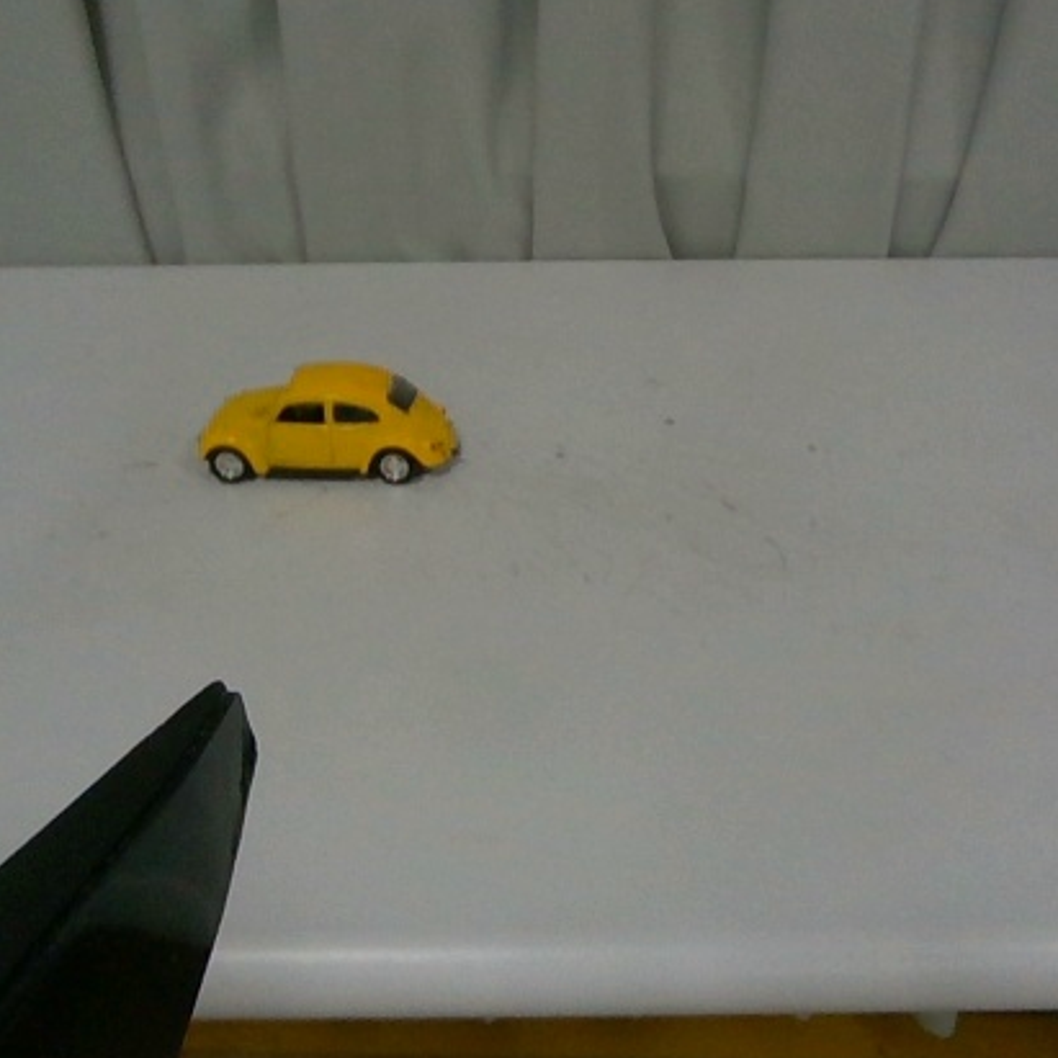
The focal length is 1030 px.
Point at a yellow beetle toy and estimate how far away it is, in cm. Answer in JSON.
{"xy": [330, 431], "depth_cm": 45.4}
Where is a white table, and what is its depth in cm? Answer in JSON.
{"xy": [791, 606], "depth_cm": 44.5}
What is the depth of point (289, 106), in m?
0.629
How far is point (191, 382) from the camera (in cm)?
62.7
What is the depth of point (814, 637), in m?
0.429
